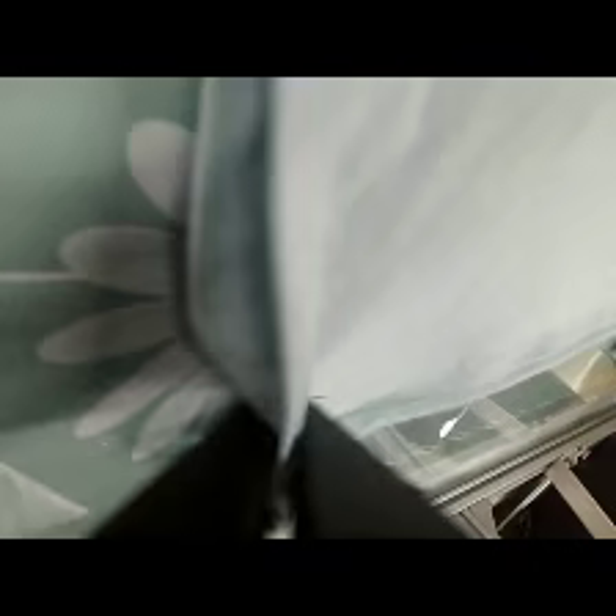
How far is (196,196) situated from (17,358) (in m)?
0.04

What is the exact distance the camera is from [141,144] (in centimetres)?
10.2

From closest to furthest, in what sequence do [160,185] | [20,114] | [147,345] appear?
[20,114] → [160,185] → [147,345]

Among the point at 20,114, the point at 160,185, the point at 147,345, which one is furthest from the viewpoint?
the point at 147,345

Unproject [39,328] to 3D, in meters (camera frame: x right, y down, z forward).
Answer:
(-0.044, 0.002, 0.117)

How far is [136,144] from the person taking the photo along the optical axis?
10.2 centimetres

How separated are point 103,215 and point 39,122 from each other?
0.79 inches

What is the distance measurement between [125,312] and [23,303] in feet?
0.07

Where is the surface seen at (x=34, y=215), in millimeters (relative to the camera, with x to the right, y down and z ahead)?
(-39, -16, 101)

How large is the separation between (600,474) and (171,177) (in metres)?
0.56

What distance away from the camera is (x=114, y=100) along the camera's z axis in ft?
0.31

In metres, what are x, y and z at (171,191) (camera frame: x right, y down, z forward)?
(-0.019, -0.022, 0.112)

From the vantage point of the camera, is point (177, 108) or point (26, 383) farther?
point (26, 383)

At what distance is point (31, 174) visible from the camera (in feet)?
0.31

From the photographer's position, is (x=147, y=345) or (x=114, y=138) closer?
(x=114, y=138)

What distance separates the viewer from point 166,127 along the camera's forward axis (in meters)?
0.10

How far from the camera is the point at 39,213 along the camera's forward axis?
101 millimetres

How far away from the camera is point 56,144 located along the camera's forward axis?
9.4 cm

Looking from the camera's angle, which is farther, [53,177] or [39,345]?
[39,345]

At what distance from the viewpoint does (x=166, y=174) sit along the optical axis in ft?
0.36

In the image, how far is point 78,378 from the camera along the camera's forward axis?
0.13 meters
